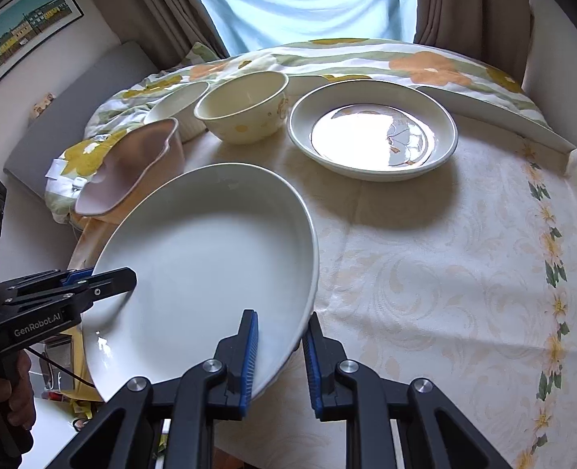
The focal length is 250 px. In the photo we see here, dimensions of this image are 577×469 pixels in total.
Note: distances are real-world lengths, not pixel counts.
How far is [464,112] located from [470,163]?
0.281 feet

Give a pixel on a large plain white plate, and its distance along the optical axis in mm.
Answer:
[204, 263], 165 mm

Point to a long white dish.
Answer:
[491, 110]

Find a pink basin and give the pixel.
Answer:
(132, 170)

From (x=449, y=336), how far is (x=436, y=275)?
45 millimetres

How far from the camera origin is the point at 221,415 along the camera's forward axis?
59mm

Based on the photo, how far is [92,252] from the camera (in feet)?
0.856

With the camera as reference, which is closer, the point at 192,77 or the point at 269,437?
the point at 269,437

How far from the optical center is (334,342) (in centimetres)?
8.9

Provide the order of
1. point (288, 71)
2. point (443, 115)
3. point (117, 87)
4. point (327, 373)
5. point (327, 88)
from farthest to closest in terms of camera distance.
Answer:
point (117, 87), point (288, 71), point (327, 88), point (443, 115), point (327, 373)

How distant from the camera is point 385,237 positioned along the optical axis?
0.178 m

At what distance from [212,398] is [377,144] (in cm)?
24.8

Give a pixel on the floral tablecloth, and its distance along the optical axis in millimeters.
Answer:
(438, 263), 158 millimeters

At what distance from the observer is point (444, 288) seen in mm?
147

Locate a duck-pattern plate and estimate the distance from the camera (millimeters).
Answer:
(373, 130), 241 millimeters

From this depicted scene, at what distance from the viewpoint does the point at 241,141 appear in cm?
25.9

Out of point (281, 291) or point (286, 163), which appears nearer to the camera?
point (281, 291)

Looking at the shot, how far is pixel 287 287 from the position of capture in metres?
0.132

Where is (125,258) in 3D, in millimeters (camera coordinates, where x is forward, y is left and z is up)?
(171, 133, -17)

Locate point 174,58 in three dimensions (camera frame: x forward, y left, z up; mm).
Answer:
(1151, 691, 1140)

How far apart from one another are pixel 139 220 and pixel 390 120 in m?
0.274

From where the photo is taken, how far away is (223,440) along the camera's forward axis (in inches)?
4.85
